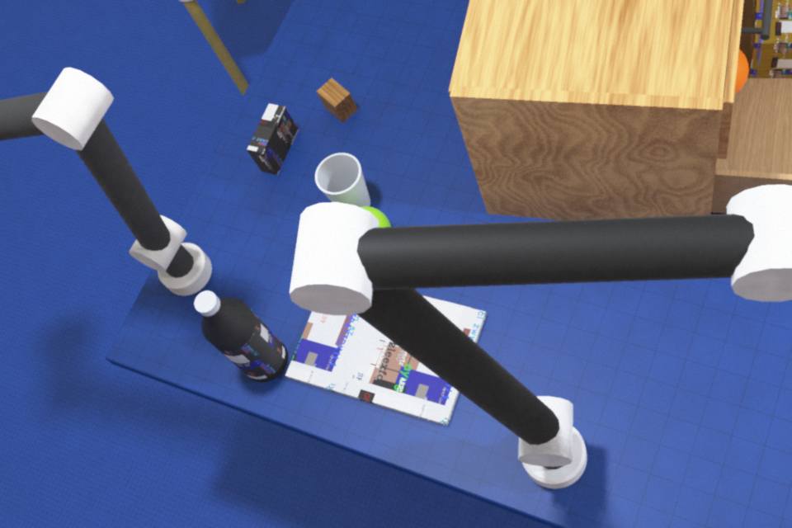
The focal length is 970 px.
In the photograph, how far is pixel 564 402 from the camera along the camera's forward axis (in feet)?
3.746

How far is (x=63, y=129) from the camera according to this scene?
100.3 cm

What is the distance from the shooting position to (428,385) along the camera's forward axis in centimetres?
133.2

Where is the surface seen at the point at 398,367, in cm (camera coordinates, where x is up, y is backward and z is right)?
(-14.5, -135.4, 0.4)

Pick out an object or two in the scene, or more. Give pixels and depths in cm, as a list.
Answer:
- block (337, 100): 153.7 cm
- cup (341, 178): 147.6 cm

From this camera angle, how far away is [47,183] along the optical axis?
2.575 metres

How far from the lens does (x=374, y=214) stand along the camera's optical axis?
4.621 feet

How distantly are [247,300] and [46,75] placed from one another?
5.268 ft

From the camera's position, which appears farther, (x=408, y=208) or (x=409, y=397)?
(x=408, y=208)

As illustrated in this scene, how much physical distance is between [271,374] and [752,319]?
2.185ft

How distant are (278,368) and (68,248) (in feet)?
4.201

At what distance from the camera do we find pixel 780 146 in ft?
4.438

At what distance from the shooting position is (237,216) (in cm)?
154.2

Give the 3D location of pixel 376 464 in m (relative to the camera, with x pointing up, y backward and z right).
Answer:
(-0.421, -2.029, -0.041)

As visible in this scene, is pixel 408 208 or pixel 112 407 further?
pixel 112 407

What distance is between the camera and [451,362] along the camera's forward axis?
0.896 m

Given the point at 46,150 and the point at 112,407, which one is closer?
the point at 112,407

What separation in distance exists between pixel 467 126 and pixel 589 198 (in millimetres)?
219
